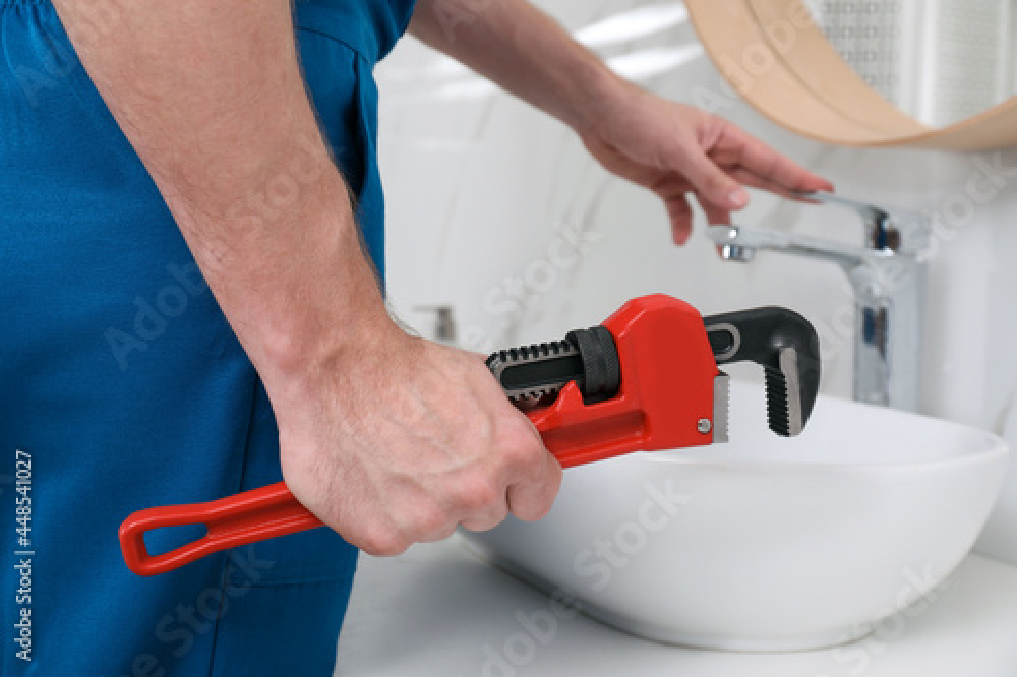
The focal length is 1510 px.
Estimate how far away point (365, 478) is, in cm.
75.3
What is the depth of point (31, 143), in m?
0.815
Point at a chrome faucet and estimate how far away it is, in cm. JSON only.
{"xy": [873, 291], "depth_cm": 112.8}
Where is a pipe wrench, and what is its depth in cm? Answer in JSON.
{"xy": [572, 405], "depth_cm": 77.6}
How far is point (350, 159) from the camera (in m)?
0.895
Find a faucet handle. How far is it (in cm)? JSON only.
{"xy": [883, 224], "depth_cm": 111.9}
